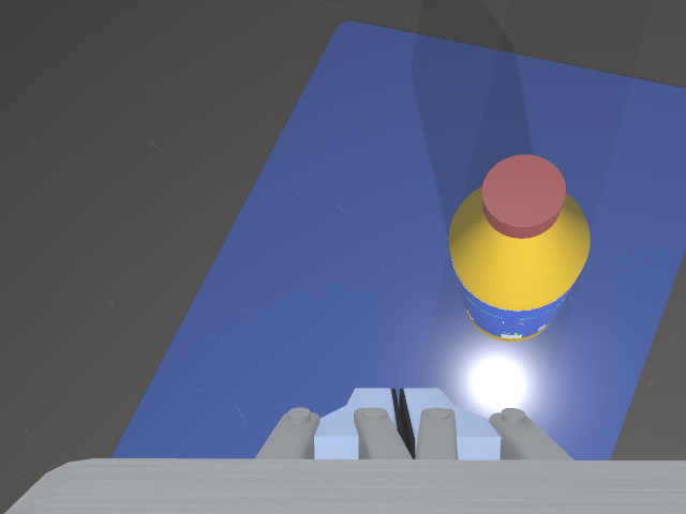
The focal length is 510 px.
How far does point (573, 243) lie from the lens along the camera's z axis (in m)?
0.221

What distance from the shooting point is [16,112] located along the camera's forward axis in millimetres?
558

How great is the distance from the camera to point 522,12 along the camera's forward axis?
424mm

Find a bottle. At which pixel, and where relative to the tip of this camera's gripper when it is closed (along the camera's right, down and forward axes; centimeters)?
(517, 252), offset (5.9, -4.5, 8.8)

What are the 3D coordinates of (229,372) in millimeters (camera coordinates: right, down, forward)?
(-88, 90, 398)

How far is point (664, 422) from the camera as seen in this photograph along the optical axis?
312 mm

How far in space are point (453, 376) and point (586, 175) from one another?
0.174 m

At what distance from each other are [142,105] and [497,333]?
1.331ft

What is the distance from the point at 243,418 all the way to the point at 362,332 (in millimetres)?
111

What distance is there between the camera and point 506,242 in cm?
21.1

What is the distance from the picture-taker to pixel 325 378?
0.376 metres

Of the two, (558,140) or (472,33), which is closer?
(558,140)

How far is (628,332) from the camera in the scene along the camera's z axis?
330 millimetres

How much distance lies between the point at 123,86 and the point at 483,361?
44.3 cm

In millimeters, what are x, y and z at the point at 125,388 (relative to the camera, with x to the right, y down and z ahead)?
(-179, 108, 420)

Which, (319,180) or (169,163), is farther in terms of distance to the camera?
(169,163)

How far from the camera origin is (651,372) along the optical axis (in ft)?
1.056

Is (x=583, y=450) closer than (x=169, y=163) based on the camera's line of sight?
Yes
